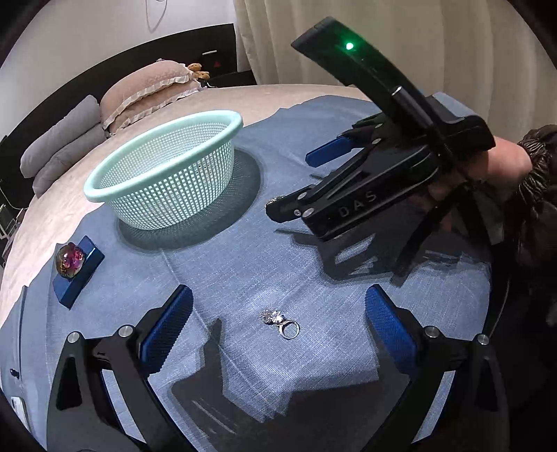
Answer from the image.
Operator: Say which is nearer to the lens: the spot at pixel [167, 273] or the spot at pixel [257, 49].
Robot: the spot at pixel [167, 273]
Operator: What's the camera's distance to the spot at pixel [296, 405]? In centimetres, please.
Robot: 9.1 centimetres, roughly.
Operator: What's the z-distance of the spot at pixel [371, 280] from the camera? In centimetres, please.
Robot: 14.4 centimetres, roughly.
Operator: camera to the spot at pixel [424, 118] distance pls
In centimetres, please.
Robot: I'd estimate 8.0 centimetres.
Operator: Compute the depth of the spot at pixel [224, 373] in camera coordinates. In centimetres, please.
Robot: Maybe 10.9 centimetres.
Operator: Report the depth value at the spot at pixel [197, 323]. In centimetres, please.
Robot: Its depth is about 13.6 centimetres.
